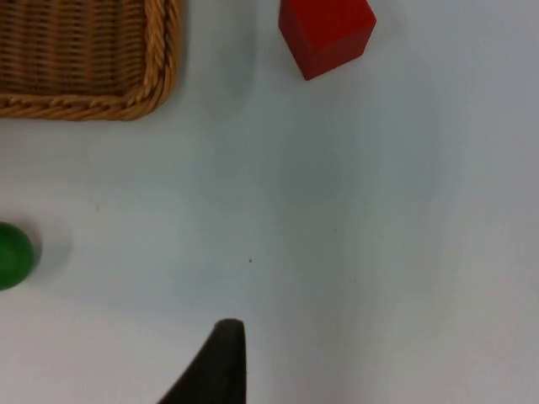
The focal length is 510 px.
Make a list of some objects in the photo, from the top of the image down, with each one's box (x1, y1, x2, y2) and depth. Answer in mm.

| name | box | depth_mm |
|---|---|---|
| red block | [279, 0, 376, 80] | 336 |
| brown wicker basket | [0, 0, 182, 120] | 362 |

